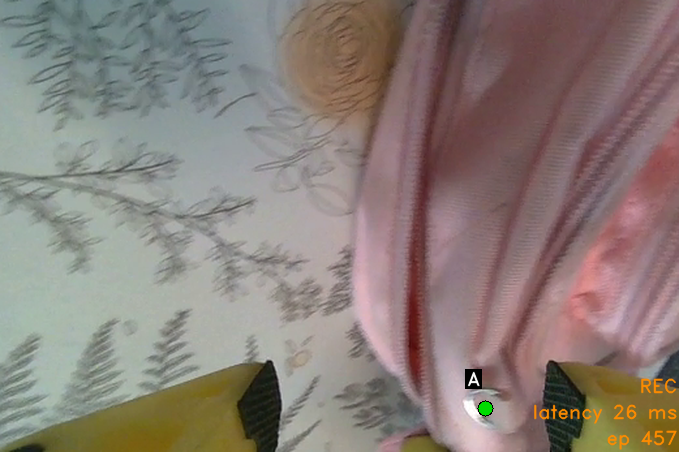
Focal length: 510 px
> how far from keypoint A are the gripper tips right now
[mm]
73
